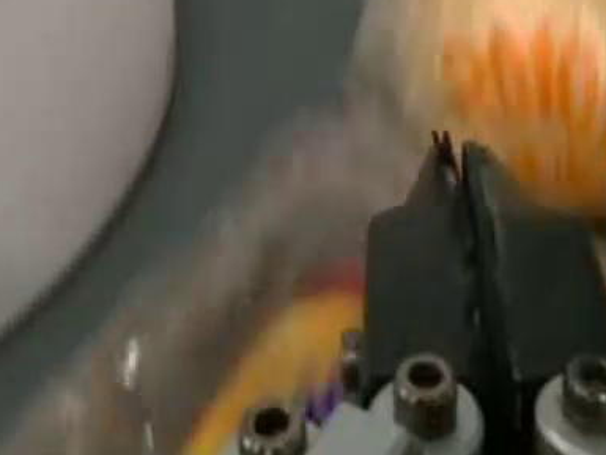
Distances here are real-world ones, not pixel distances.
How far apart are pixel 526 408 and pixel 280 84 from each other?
0.520 ft

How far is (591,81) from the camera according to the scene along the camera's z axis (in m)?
0.159

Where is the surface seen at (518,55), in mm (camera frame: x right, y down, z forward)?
(47, -28, 162)

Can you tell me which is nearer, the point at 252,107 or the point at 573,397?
the point at 573,397

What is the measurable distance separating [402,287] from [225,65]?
150 millimetres

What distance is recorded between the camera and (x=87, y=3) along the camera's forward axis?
0.580 feet

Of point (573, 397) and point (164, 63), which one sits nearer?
point (573, 397)

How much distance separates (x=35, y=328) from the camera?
20.1 centimetres

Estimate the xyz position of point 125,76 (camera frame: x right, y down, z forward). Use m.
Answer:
(-0.045, -0.029, 0.201)

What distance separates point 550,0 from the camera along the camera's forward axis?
16.0cm

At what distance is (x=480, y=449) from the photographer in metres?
0.091

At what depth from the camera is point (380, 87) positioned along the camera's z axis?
19.0cm

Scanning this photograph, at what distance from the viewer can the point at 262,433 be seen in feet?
0.310

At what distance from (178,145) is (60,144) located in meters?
0.049

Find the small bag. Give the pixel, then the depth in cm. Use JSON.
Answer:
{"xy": [545, 30], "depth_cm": 16.0}

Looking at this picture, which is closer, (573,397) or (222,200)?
(573,397)

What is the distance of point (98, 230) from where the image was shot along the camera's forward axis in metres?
0.212

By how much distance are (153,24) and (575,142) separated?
11.4 centimetres
